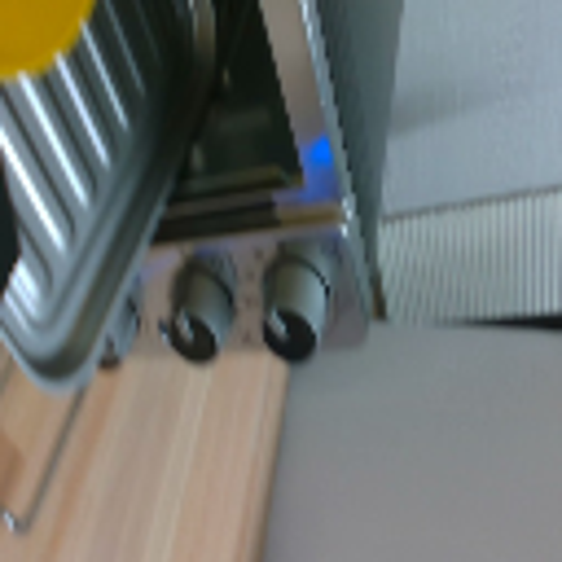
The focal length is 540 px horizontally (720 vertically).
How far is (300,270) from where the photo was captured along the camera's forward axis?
290mm

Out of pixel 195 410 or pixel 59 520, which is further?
pixel 195 410

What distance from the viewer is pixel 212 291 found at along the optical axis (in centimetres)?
31.1

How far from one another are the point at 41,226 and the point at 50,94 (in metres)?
0.045

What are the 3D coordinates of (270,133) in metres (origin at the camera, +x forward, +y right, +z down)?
(0.316, -0.007, -0.064)

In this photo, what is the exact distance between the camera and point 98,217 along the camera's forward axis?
0.879 feet

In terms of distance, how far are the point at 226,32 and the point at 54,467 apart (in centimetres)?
24.6

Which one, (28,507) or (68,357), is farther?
(28,507)

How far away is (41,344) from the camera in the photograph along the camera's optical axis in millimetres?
234

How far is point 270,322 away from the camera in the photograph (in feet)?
0.953

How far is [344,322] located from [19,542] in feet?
0.725

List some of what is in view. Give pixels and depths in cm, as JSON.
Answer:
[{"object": "dish", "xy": [41, 28], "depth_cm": 18.6}]

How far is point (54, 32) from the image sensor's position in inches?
7.39

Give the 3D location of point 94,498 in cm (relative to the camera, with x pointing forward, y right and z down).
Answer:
(39.7, -13.6, 11.9)

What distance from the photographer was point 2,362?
342 mm

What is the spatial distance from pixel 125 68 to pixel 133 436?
24.0 centimetres

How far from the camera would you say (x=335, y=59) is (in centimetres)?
26.7

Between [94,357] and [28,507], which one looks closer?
[94,357]
